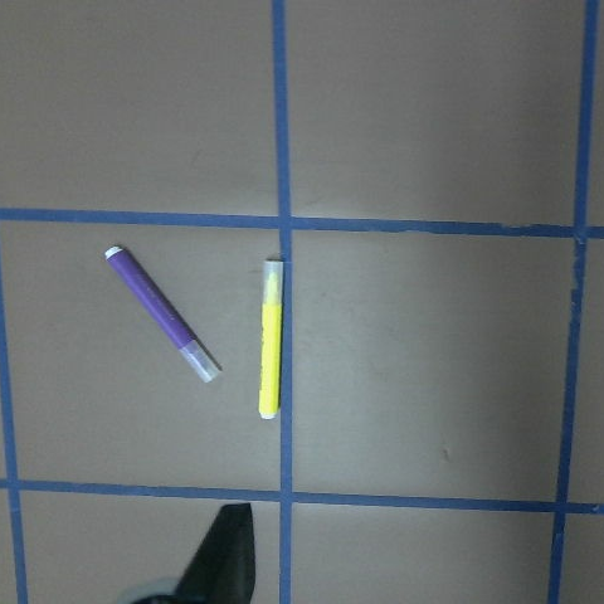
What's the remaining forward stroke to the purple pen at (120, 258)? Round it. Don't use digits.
thirty-two centimetres
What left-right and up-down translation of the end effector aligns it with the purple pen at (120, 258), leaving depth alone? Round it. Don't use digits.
twenty-three centimetres left, then six centimetres up
